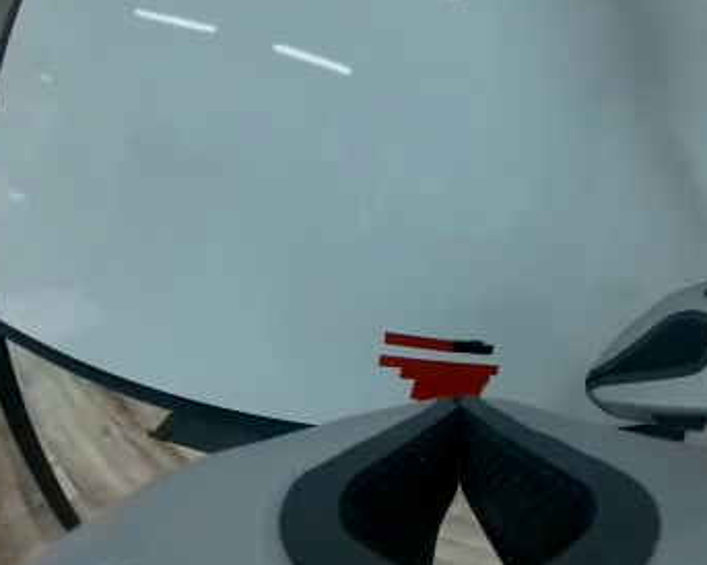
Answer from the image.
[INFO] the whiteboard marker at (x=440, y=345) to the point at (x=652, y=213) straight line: 23.8 centimetres
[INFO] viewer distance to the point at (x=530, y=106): 18.8 centimetres
